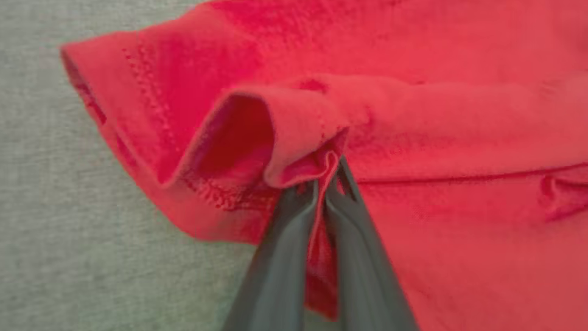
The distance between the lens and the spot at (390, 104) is 12.3 cm.
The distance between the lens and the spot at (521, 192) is 13.8 cm.
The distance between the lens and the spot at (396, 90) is 12.7 cm.
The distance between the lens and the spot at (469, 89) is 14.2 cm.
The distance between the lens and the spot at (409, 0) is 15.4 cm.
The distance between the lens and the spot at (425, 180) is 12.9 cm.
